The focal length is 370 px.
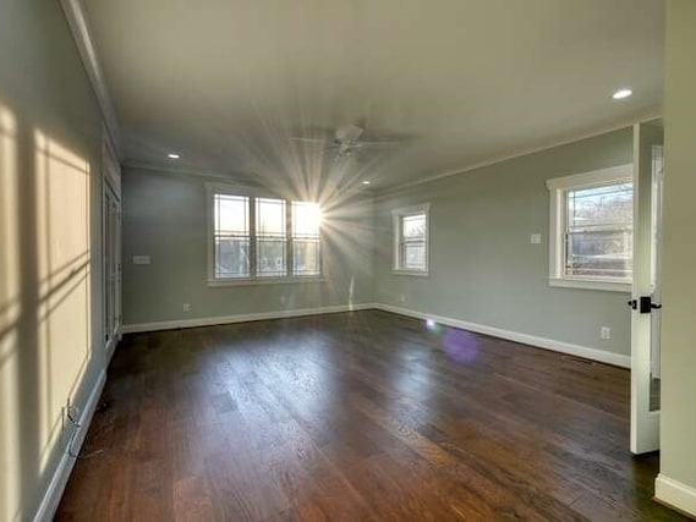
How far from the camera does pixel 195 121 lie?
12.4 ft

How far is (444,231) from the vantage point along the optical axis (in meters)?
6.08

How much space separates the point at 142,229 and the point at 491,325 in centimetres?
535

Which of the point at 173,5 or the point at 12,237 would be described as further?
the point at 173,5

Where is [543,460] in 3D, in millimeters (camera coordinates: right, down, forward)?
(1150, 1170, 2129)

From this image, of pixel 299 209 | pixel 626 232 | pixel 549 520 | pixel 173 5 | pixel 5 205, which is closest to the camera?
pixel 5 205

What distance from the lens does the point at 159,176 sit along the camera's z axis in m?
5.72

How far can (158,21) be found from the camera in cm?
219

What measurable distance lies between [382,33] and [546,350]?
402 cm

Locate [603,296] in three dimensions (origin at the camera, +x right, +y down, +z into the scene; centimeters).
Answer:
(280, 39, 395)

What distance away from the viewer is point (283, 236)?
6.93 metres

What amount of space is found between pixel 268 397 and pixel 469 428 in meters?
1.61

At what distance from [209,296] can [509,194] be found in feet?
16.0

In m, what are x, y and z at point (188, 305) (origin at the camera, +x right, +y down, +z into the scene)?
(-2.54, 0.71, 5.99)

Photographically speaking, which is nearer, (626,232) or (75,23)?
(75,23)

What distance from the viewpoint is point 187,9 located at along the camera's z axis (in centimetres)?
207

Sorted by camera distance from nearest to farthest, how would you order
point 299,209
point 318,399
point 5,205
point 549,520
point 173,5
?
point 5,205, point 549,520, point 173,5, point 318,399, point 299,209

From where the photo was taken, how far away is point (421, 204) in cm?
656

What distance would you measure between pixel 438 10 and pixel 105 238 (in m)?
3.57

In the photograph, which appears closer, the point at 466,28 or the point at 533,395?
the point at 466,28

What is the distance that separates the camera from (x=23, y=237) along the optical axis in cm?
151

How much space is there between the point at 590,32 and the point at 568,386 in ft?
9.18

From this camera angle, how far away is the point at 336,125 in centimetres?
387
